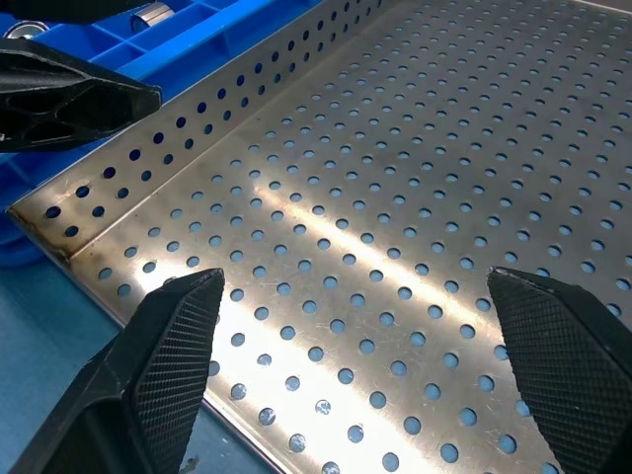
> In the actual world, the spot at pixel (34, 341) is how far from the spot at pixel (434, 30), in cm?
I get 34.9 centimeters.
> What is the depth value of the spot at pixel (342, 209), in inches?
About 8.8 inches.
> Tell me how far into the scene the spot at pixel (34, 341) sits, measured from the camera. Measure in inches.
About 7.1 inches.
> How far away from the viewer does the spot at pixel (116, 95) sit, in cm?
Around 11.9 centimeters.
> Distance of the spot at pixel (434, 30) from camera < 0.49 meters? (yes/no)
Yes.
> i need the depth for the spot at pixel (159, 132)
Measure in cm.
Looks like 21.5 centimeters.
